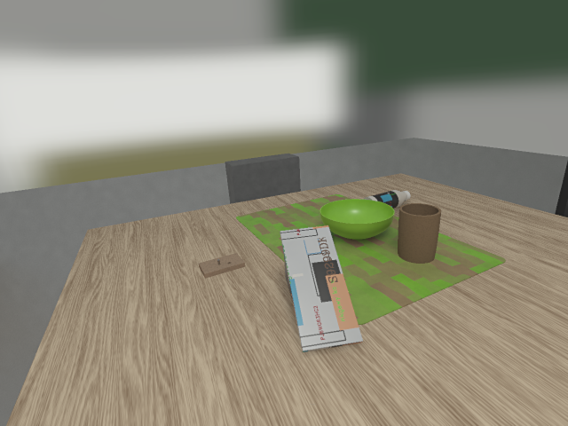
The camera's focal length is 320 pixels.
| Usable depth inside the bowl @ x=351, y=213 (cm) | 5.9 |
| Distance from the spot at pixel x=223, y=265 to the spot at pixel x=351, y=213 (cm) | 38.2 |
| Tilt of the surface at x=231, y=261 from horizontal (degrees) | 1 |
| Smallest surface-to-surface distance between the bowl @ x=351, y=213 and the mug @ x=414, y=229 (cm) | 1.9 |
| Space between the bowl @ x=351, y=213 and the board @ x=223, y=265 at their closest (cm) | 21.4 |
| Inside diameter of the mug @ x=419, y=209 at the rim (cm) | 7.0 |
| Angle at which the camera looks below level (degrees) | 20 |
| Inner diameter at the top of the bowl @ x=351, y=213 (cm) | 17.5 |
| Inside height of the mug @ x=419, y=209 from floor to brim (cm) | 10.1 |
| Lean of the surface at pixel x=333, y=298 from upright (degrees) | 57 |
